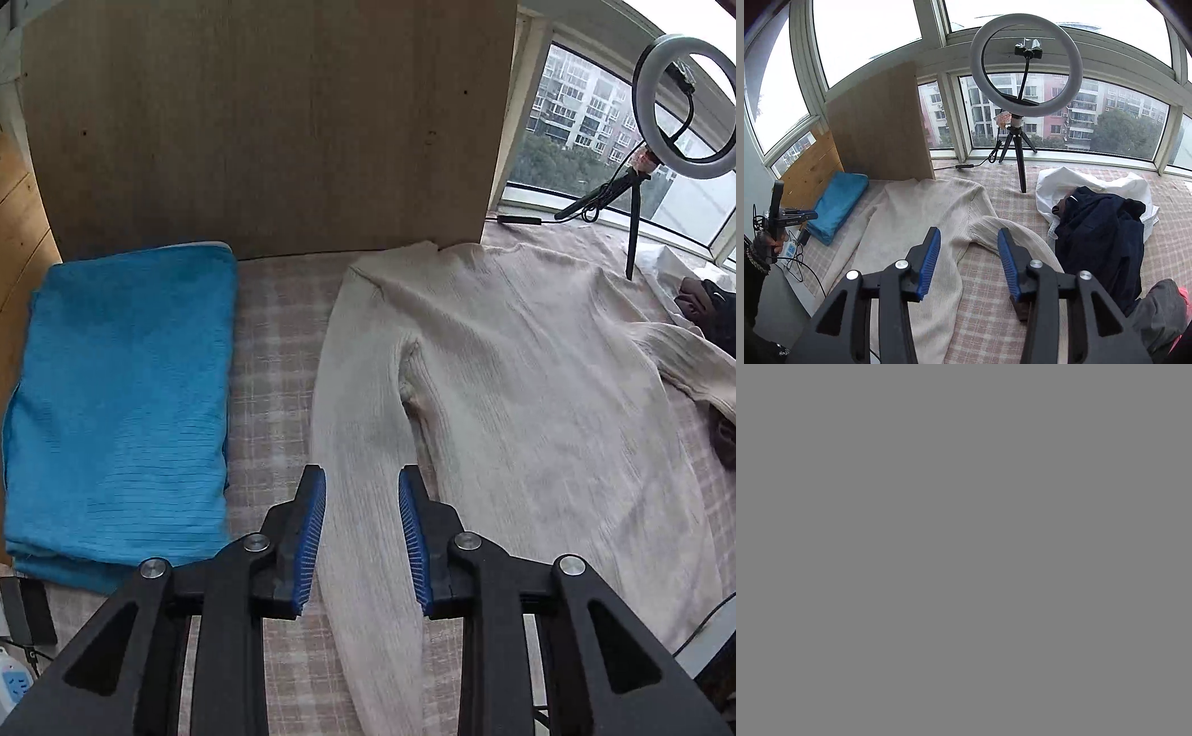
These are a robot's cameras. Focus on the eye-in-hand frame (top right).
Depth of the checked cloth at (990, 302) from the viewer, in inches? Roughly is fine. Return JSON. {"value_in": 12}
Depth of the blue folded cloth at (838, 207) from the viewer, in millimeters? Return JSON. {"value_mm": 534}
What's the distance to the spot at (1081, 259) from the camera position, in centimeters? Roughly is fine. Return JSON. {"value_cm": 21}
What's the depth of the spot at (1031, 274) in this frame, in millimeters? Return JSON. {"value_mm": 73}
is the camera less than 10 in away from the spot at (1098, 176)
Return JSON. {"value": false}
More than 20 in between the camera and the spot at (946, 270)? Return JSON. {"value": false}
